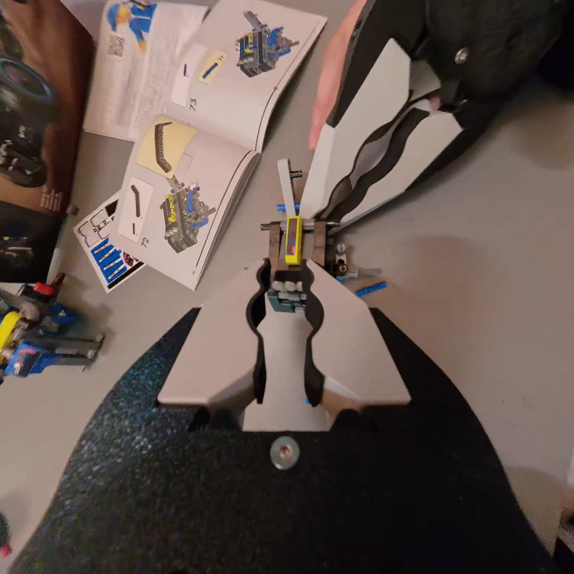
Distance of the surface at (138, 426) from the lens? Roughly is fine.
6 centimetres
Estimate how far from the lens the surface at (71, 354) is. Roughly is fine.
22 centimetres
Q: distance between the surface at (138, 426) and the surface at (155, 264)? Roughly is fine.
20 centimetres
Hey, which is nearer the camera, the surface at (548, 8) or the surface at (469, 149)?
The surface at (548, 8)
